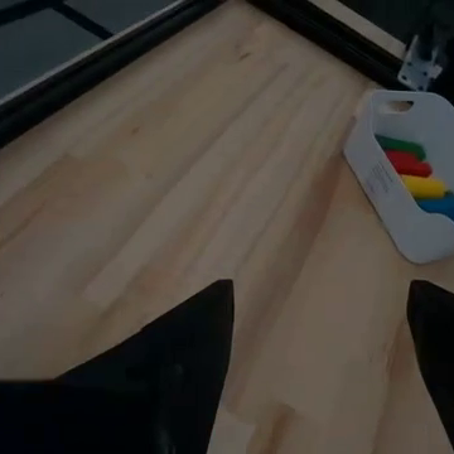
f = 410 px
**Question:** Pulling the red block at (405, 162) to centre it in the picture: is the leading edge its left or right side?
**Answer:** left

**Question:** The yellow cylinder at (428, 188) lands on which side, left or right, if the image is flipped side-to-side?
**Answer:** left

